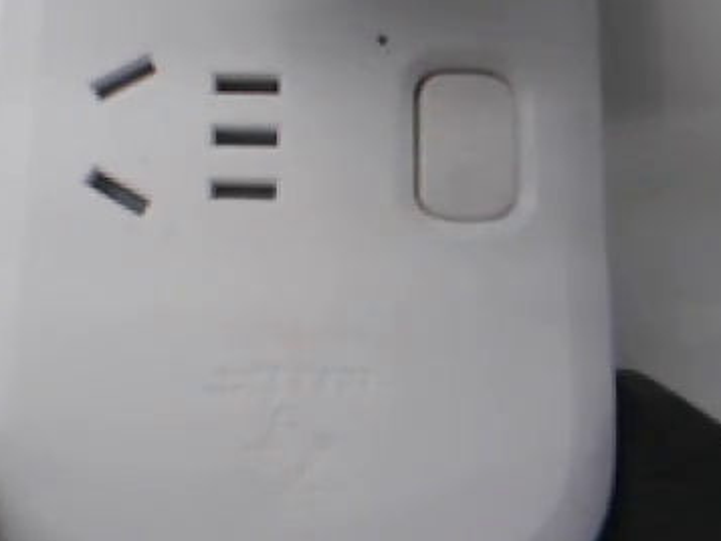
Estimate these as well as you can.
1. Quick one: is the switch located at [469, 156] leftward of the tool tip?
no
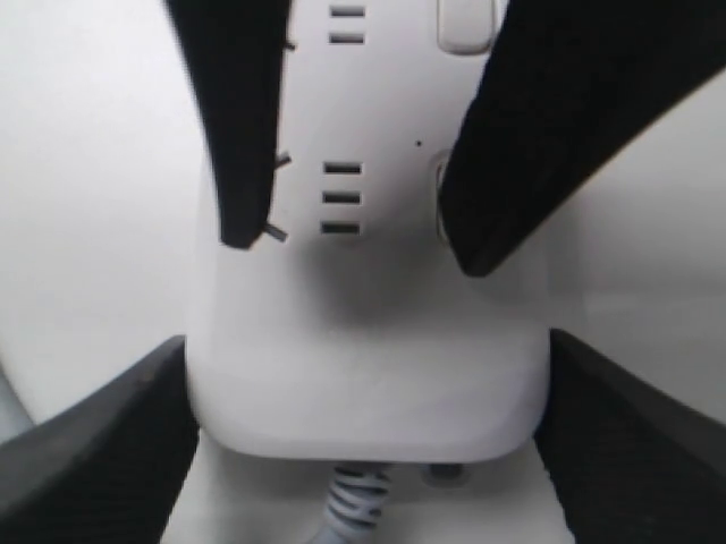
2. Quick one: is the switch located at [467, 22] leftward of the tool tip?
no
